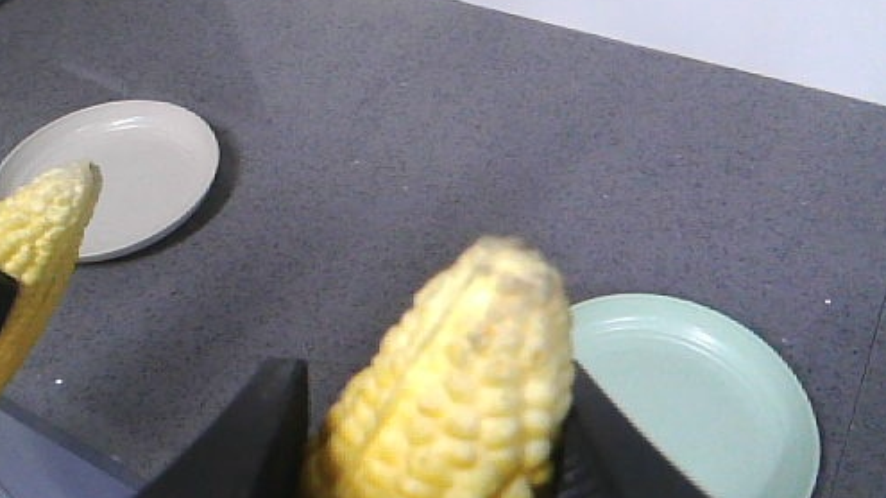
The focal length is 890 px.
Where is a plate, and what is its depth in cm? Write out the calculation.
Location: (700, 384)
Edge pixels: (606, 296), (811, 490)
Apparent span = √((811 - 606)² + (490 - 296)²) = 282 px
Real span ≈ 17.6 cm
Depth = focal length × real span / apparent span = 890 × 17.6 / 282 = 55.5 cm
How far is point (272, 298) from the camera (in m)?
0.685
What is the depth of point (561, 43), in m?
0.892
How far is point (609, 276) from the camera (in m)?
0.676
